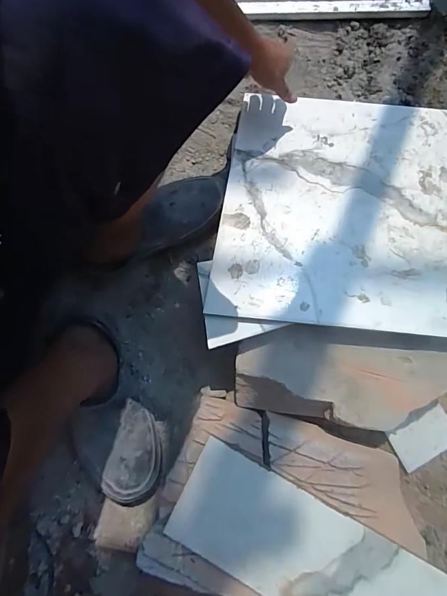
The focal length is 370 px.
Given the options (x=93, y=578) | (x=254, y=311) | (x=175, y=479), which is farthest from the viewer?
(x=93, y=578)

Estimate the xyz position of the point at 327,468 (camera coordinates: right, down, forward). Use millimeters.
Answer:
(138, 206, 504)

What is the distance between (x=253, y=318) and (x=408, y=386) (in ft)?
0.725

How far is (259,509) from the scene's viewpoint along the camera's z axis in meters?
0.513

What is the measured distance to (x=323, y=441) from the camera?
1.676 feet

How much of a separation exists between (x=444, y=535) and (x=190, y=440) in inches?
14.66

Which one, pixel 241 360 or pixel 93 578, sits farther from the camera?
pixel 93 578

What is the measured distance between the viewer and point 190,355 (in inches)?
25.43

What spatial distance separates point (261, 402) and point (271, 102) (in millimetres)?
487

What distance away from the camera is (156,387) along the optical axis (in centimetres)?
64.3

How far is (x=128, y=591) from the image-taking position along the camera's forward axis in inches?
23.55

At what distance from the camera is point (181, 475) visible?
0.540 meters

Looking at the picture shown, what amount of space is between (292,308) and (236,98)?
0.398m

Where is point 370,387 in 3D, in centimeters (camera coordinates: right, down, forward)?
(19.7, 11.1, 49.5)

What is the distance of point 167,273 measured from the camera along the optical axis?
0.633 m

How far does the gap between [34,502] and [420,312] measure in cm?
58.8

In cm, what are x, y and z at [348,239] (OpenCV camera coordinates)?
(17.9, -8.6, 49.8)

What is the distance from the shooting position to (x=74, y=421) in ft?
1.875

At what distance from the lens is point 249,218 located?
1.739 feet

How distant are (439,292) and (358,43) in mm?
480

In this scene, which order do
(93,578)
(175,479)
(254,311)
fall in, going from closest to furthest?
(254,311) < (175,479) < (93,578)

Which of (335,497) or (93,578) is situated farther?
(93,578)

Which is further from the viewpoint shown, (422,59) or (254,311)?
(422,59)
